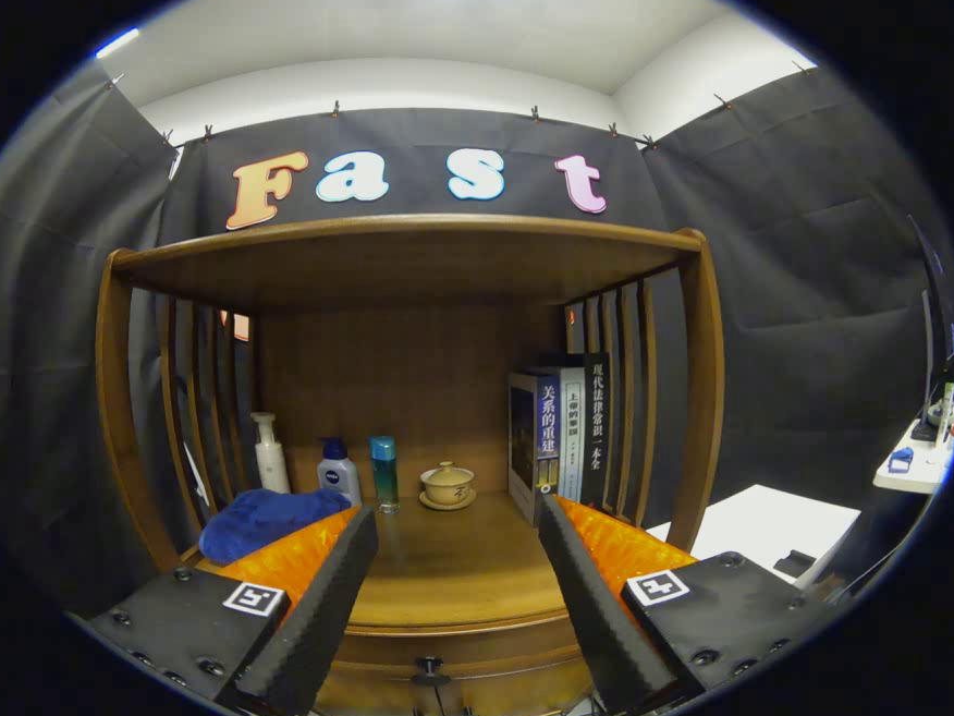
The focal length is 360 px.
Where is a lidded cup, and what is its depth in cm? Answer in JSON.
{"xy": [447, 485], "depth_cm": 49.4}
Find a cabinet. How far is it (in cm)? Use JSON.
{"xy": [411, 272], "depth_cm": 35.2}
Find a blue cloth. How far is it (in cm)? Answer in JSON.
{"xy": [267, 518], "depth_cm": 35.7}
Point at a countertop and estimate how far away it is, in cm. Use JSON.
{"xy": [454, 567], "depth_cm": 35.1}
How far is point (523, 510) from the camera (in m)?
0.487
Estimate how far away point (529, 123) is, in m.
1.024
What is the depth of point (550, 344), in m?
0.603
